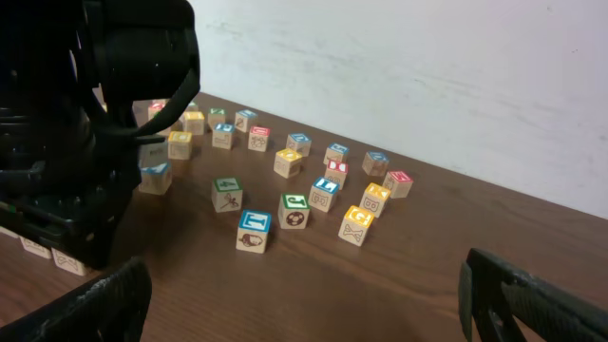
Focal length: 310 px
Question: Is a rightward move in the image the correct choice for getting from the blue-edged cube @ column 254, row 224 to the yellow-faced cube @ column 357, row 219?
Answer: yes

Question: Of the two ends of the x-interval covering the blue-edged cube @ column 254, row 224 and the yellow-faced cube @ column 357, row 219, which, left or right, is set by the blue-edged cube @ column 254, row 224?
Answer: left

